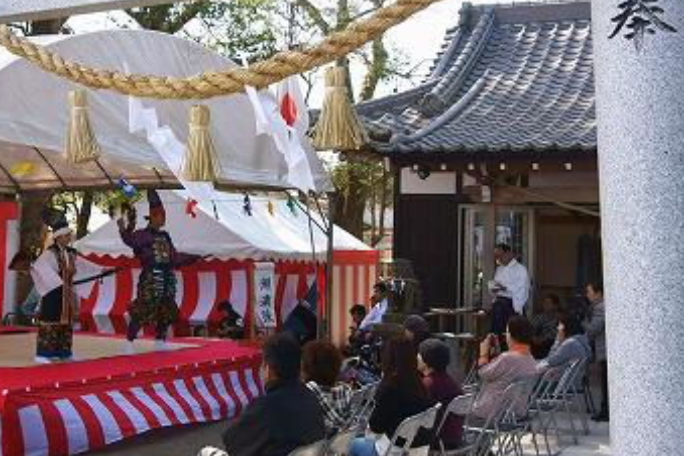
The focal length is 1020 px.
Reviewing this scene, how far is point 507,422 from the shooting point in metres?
7.68

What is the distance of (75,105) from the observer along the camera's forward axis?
723 centimetres

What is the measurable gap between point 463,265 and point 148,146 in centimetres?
414

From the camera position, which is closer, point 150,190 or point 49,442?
point 49,442

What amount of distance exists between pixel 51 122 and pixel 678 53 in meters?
7.17

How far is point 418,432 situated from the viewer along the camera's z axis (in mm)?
6368

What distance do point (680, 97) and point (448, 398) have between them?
4.56 meters

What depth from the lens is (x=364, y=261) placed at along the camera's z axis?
62.1 feet

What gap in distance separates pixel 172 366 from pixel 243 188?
232 centimetres

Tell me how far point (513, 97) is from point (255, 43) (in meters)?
10.1

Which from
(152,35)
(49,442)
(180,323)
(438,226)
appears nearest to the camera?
(49,442)

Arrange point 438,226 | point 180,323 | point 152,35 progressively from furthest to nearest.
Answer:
point 180,323
point 438,226
point 152,35

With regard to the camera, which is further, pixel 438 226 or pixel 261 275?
pixel 261 275

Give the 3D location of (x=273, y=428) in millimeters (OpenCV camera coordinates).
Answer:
(-332, 945, 4931)

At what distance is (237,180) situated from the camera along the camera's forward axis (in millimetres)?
10261

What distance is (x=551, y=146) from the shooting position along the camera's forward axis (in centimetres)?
1062

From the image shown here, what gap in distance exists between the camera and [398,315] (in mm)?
11405

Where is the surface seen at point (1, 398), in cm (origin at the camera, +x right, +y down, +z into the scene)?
(-253, 127, 752)

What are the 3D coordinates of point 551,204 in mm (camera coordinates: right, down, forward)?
(2409, -285, 12150)

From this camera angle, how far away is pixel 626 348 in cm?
260

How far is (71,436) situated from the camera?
8.01 metres

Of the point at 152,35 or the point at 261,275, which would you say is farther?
the point at 261,275

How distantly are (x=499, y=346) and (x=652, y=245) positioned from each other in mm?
6748
